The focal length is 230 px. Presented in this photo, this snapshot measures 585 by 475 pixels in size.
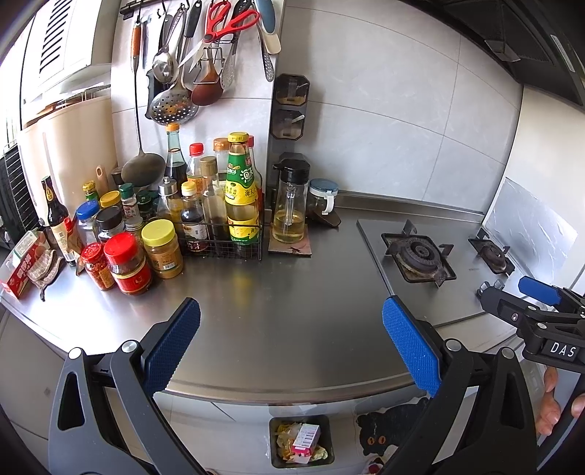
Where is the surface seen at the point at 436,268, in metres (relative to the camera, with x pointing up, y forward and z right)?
(-0.084, 0.498, 0.375)

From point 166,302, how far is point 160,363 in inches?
14.82

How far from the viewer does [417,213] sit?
2.549 ft

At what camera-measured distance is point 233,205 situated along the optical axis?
0.419m

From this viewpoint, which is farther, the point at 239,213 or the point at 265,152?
the point at 265,152

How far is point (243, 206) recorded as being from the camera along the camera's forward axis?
0.424m

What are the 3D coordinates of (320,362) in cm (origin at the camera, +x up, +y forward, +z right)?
(-20.6, 32.3, 4.5)

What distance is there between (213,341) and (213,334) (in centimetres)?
1.4

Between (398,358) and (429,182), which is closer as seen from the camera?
(398,358)

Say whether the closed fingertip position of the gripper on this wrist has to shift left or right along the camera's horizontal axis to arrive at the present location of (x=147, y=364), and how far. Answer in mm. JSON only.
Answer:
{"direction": "left", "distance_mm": 51}

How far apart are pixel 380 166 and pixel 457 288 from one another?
1.488ft

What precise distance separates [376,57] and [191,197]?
0.625m

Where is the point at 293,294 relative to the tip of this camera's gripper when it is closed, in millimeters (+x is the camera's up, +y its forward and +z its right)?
(-81, 305, 2)

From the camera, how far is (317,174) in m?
0.693

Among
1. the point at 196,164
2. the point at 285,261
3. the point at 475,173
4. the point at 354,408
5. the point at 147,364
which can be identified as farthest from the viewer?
the point at 475,173

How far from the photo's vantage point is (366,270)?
51.2 centimetres

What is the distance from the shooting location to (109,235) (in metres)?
0.344

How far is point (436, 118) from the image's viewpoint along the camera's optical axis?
0.572m

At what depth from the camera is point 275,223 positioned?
53.9cm

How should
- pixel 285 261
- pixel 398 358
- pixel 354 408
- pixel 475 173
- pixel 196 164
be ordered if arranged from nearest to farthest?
pixel 398 358, pixel 196 164, pixel 285 261, pixel 354 408, pixel 475 173

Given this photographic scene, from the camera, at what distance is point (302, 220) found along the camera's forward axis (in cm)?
53.7

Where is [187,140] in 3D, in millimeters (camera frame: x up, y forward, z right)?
(233, 473, -257)

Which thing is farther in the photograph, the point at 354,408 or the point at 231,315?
the point at 354,408

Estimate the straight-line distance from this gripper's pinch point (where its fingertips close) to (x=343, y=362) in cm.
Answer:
27.4

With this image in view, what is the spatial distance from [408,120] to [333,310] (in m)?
0.615

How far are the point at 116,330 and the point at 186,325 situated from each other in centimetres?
37.5

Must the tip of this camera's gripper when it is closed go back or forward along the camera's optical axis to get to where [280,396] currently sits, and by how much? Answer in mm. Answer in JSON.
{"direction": "forward", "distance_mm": 139}
